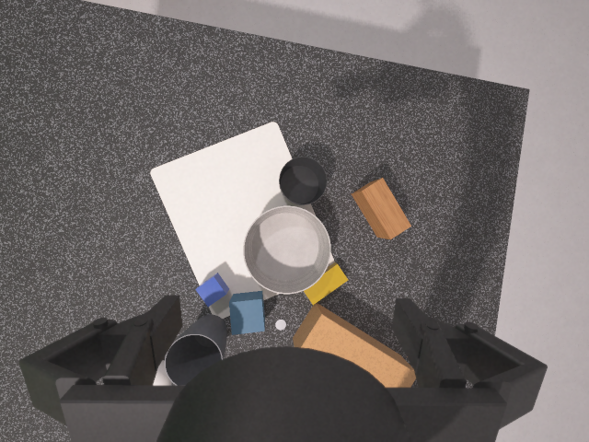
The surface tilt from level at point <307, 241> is 0 degrees.
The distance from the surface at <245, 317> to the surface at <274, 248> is 126 mm.
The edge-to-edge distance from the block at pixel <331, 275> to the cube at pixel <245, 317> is 69 mm.
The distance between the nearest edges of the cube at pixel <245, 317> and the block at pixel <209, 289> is 11 mm.
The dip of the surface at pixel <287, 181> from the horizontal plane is 0 degrees.
